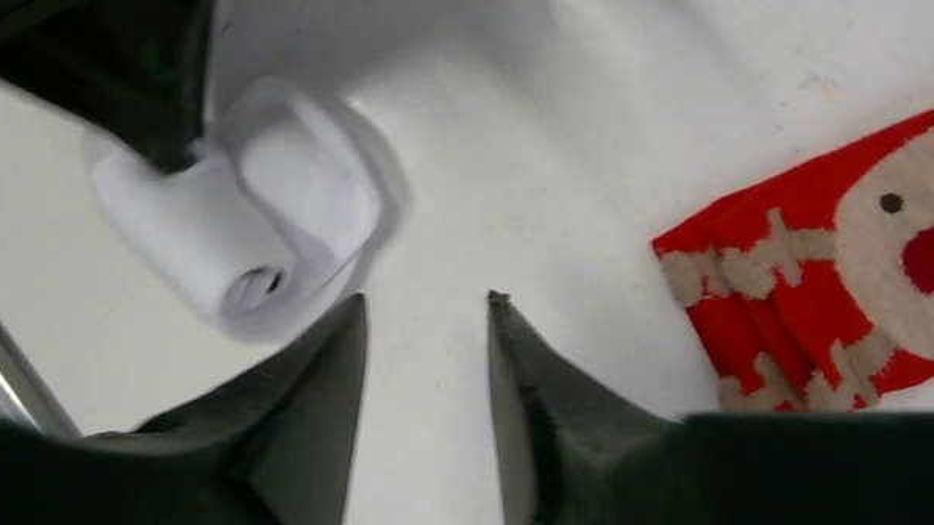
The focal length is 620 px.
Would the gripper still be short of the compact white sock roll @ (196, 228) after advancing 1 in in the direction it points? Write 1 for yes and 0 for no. 1
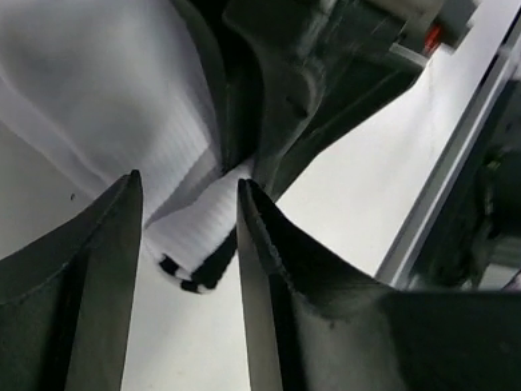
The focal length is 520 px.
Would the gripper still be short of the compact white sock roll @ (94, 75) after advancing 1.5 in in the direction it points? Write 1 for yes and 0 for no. 1
